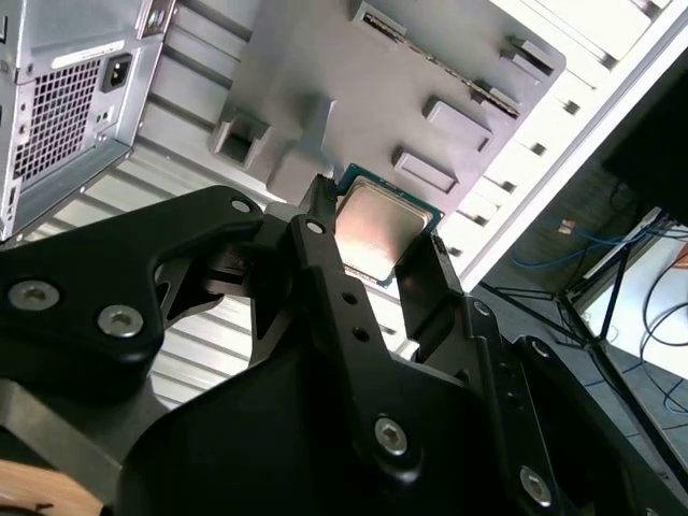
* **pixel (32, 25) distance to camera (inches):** 6.7
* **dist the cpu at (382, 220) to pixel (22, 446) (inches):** 4.4
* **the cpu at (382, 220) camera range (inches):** 5.8
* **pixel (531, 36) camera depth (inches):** 12.2
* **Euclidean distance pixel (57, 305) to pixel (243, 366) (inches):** 18.5
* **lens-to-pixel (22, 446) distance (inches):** 2.6
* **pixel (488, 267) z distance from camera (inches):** 16.9
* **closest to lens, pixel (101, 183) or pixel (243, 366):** pixel (101, 183)
